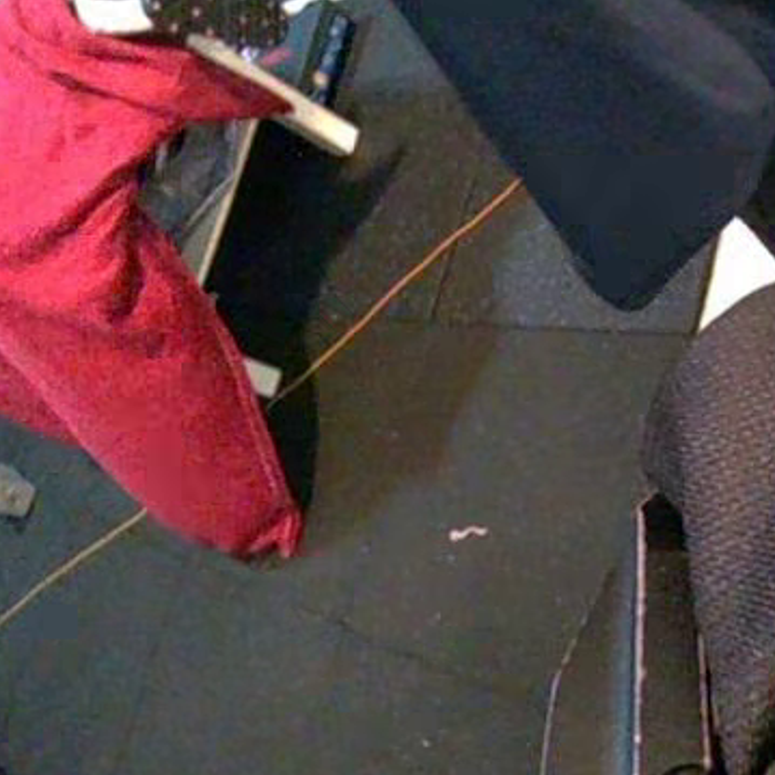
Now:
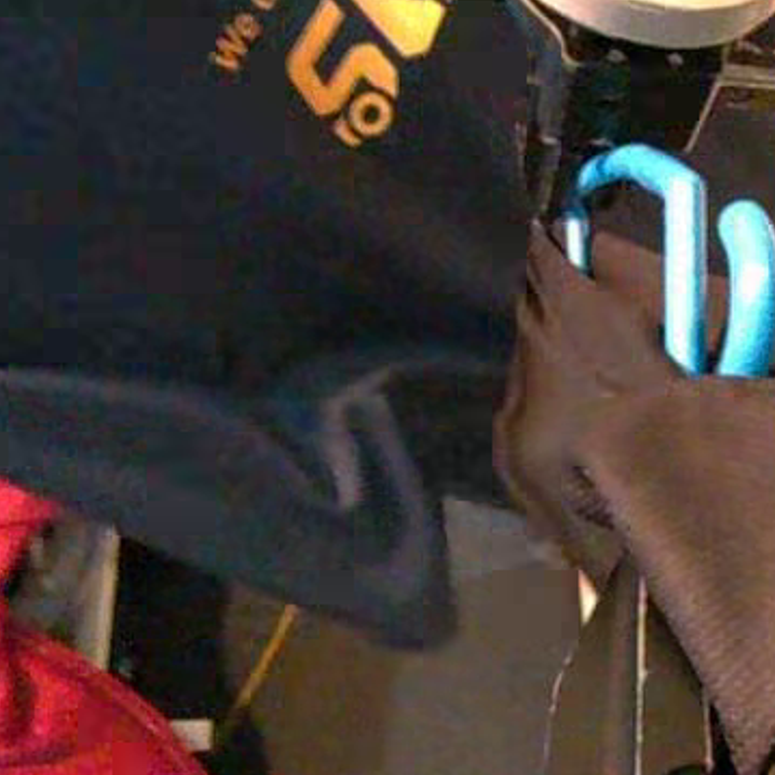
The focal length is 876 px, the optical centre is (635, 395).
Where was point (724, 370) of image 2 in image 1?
moved
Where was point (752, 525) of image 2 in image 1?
moved
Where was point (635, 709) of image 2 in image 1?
on the gripper
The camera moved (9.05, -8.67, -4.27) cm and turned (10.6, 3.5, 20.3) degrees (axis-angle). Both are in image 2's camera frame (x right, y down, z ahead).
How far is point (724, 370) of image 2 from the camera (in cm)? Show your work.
In image 1: it moved, so can't triangulate
Estimated depth: about 11.0 cm
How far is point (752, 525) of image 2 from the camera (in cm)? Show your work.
In image 1: it moved, so can't triangulate
Estimated depth: about 7.4 cm
